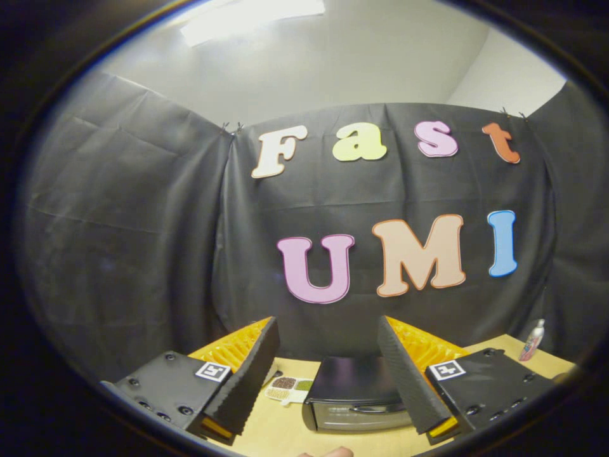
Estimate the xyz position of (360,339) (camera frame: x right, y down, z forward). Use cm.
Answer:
(20.2, 49.4, 67.9)

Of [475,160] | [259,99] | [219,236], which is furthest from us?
[259,99]

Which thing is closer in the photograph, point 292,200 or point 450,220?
point 450,220

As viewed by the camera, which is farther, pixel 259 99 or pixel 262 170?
pixel 259 99

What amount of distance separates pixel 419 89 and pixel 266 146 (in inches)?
47.37

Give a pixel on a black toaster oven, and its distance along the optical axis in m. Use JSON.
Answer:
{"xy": [352, 390], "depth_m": 0.315}

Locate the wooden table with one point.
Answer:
[278, 431]

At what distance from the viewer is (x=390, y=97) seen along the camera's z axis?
3.571 feet

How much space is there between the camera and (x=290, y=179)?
0.910m

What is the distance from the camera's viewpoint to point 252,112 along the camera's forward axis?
1297 millimetres

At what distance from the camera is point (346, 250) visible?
757 millimetres

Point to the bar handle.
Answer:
(375, 409)

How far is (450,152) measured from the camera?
699 mm

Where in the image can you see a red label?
(533, 341)

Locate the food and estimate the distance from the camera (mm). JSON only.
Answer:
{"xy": [288, 384], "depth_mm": 495}

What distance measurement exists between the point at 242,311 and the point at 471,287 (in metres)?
0.985

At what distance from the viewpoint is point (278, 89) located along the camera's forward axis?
45.12 inches

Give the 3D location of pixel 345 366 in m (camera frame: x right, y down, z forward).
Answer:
(0.096, 0.429, 0.437)

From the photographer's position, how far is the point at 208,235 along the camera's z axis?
92.3 centimetres

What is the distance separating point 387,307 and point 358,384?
0.397 meters

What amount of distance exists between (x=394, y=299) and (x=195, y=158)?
1.146 meters

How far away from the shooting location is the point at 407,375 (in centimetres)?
6.2
